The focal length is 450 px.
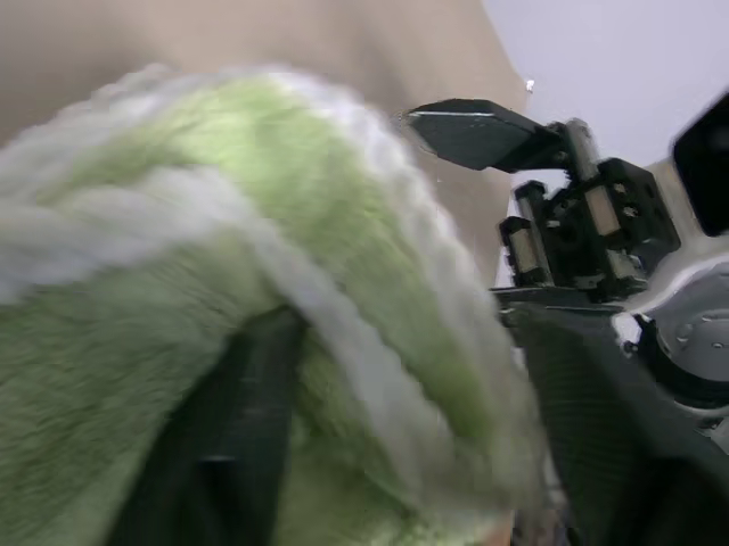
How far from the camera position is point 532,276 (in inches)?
7.10

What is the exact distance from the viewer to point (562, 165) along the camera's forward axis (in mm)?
183

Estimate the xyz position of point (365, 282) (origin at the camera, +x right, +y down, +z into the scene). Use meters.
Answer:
(0.000, 0.002, 0.096)

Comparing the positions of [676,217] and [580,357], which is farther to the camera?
[676,217]

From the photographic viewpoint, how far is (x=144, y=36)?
17.4 cm

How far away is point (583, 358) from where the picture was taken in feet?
0.252

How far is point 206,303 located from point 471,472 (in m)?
0.063

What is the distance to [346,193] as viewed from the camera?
3.87 inches

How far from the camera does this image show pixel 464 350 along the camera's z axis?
0.096 meters

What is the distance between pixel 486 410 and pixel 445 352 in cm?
1.4

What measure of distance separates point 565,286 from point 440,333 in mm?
94

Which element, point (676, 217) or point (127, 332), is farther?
point (676, 217)

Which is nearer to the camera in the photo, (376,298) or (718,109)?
(376,298)

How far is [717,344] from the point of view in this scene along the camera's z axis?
0.236 metres

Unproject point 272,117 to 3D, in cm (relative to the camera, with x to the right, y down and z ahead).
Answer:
(-1.8, -3.2, 9.0)

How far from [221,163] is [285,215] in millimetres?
17

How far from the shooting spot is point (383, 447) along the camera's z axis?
0.292ft

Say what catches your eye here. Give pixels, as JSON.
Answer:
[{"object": "towel", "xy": [263, 216]}]
